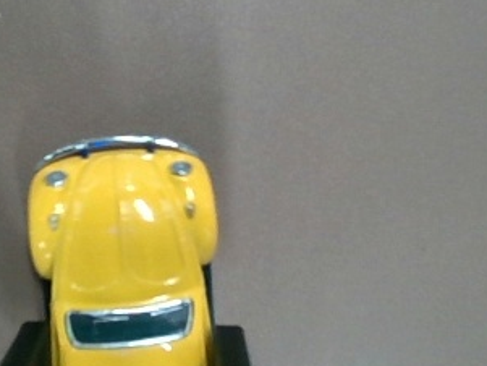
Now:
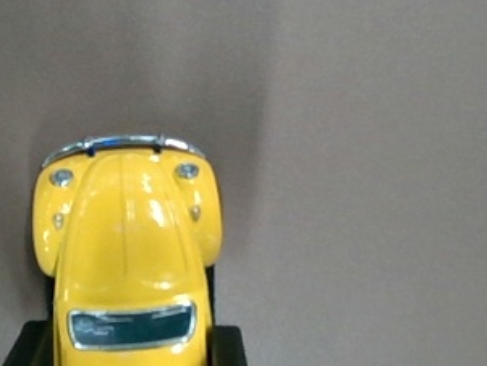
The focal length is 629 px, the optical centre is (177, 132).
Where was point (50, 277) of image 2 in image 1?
moved
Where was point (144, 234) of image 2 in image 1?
moved
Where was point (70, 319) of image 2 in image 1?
moved
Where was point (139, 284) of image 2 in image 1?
moved
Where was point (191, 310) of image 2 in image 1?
moved
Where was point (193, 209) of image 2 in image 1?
moved
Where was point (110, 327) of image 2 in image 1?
moved
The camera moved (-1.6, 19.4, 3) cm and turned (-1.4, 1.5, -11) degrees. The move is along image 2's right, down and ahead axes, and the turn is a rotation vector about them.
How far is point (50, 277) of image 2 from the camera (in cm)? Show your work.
Match in image 1: it moved, so can't triangulate
Depth by eye ≈ 16.0 cm
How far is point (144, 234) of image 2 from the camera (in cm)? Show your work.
Match in image 1: it moved, so can't triangulate
Depth by eye ≈ 14.8 cm
